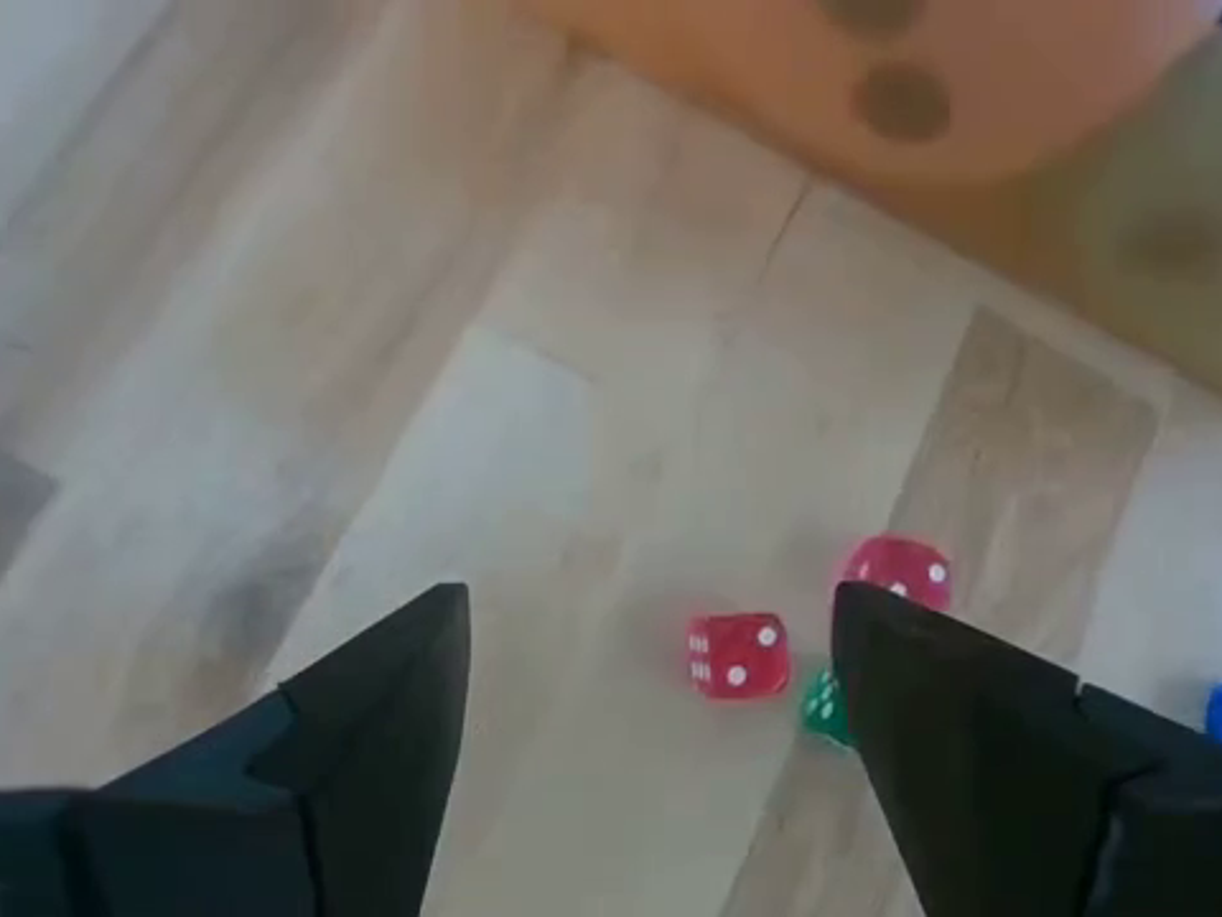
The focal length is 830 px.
(1) The pink die near (x=731, y=640) needs to end up where the tiny green die near (x=818, y=711) is; how far left/right, up/down and forward/back should it go by the camera's axes? (in centimeters)
Solution: right 1.7, down 1.5 and forward 1.0
(2) Is the pink die near (x=731, y=640) thinner than 3 centimetres across?
Solution: yes
